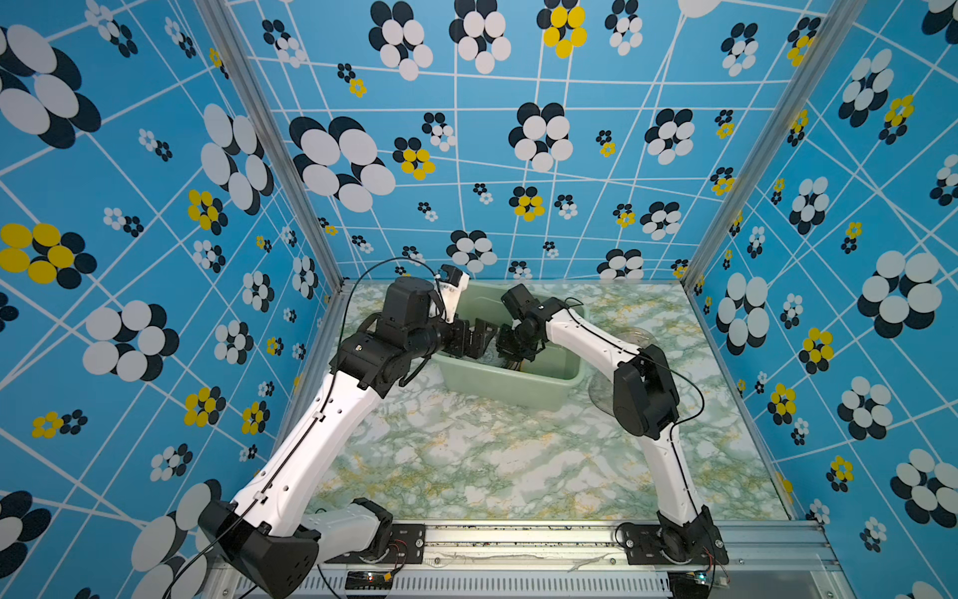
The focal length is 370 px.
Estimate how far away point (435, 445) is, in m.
0.890
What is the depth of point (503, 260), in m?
1.213
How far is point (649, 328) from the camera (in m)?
1.104
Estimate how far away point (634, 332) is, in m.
1.077
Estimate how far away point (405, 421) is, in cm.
92.5
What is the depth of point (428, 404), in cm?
95.8
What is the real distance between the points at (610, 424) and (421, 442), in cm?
47.0
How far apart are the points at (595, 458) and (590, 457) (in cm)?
1.2
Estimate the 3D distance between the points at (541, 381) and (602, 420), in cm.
25.7
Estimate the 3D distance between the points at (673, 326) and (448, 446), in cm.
74.9
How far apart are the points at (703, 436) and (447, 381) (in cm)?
64.9
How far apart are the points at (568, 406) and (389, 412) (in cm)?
46.0
